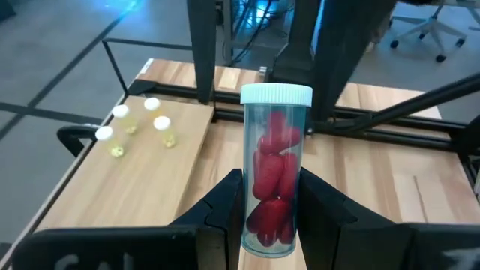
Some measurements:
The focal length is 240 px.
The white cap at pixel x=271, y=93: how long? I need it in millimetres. 26
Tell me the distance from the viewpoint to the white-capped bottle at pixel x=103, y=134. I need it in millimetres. 392
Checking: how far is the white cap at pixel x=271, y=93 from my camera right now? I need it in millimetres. 84
